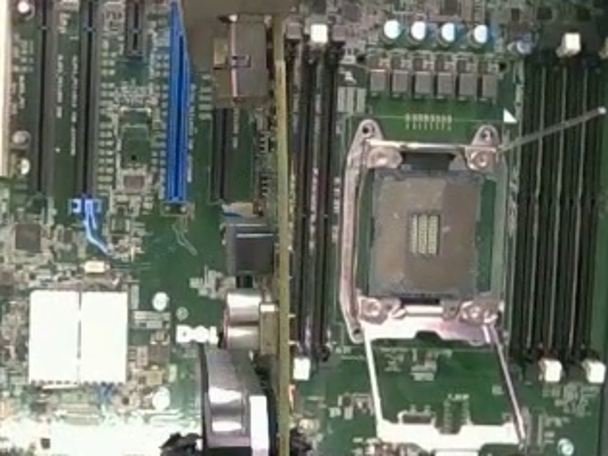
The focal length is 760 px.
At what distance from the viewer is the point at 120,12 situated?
339 mm

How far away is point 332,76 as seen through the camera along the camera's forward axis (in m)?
0.352

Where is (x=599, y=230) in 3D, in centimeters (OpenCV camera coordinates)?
(13.7, 0.2, 37.7)

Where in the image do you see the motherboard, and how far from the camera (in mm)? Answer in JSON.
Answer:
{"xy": [72, 211], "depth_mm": 333}

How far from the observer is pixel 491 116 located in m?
0.368

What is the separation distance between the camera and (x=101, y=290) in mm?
340

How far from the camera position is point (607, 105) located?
376 millimetres

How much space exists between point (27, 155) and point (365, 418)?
0.651ft

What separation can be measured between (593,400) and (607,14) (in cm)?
18.2

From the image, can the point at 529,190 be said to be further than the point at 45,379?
Yes

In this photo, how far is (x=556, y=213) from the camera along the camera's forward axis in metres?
0.372

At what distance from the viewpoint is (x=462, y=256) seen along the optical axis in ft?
1.202

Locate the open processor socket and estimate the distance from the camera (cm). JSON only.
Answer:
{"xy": [431, 232], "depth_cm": 36.4}

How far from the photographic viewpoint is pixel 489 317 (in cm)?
36.7

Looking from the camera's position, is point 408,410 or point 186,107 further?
point 408,410

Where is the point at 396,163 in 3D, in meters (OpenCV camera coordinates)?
(0.042, -0.030, 0.359)

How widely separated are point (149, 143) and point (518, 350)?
195 millimetres

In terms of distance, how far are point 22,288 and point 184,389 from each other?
88mm
